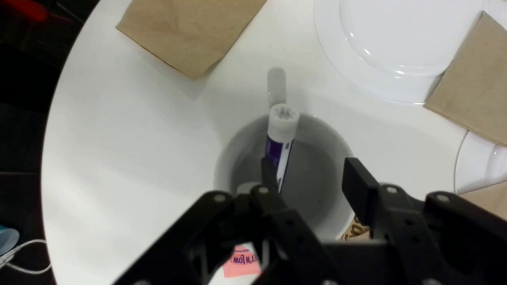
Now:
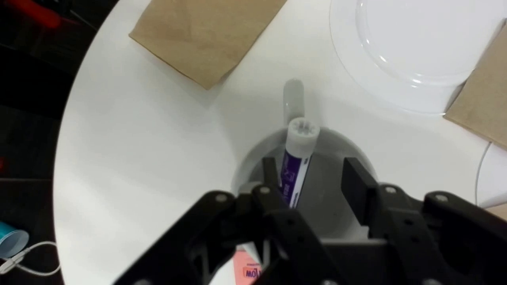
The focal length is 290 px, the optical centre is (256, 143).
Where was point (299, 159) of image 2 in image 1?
[280, 144]
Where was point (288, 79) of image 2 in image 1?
[271, 68]
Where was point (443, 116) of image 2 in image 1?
[423, 105]
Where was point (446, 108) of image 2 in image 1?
[426, 98]
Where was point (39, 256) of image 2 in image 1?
[30, 256]
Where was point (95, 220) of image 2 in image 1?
[84, 211]
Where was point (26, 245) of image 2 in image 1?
[16, 244]
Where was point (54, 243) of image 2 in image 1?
[43, 240]
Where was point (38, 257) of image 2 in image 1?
[29, 256]
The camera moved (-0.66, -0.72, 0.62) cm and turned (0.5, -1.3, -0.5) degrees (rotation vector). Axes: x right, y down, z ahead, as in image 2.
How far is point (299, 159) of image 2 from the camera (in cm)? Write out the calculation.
Same point in image 1: (280, 144)
Lens distortion: small
Corrected for the turn = (280, 144) rotated by (-0.5, 1.3, 0.5) degrees = (287, 147)
Disparity in x = 287 - 299 = -12 px
Pixels from centre = 287 - 256 = 31 px
Depth = (focal length * move right - pixels from centre * move ahead) / disparity = (290 * (-0.66) - 31 * 0.62) / (-12) = (-191.4 - 19.22) / (-12) = -210.62 / (-12) = 17.6 cm
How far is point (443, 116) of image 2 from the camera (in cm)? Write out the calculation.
Same point in image 1: (423, 105)
Lens distortion: small
Corrected for the turn = (423, 105) rotated by (-0.5, 1.3, 0.5) degrees = (432, 109)
Disparity in x = 432 - 443 = -11 px
Pixels from centre = 432 - 256 = 176 px
Depth = (focal length * move right - pixels from centre * move ahead) / disparity = (290 * (-0.66) - 176 * 0.62) / (-11) = (-191.4 - 109.12) / (-11) = -300.52 / (-11) = 27.3 cm
